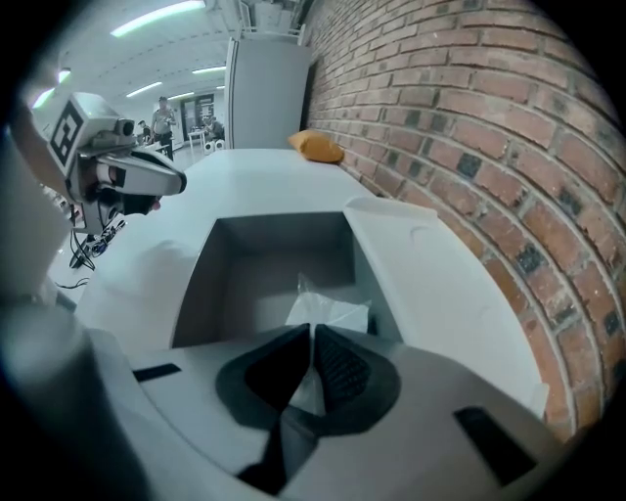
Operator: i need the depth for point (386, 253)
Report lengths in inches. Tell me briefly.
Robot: Roughly 4.1in from the viewpoint.
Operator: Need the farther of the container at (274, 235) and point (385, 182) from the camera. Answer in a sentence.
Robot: Point (385, 182) is deeper.
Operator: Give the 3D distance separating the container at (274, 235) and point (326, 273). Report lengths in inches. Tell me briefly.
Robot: Around 2.7in, point to point.
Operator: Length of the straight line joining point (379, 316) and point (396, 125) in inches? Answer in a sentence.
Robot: I get 17.9in.
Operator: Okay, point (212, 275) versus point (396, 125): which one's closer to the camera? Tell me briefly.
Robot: Looks like point (212, 275).
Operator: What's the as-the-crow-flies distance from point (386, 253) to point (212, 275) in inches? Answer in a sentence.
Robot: That's roughly 5.6in.
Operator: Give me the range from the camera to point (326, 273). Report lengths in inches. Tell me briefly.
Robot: 6.2in.
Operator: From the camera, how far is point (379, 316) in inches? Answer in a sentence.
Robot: That's 4.2in.
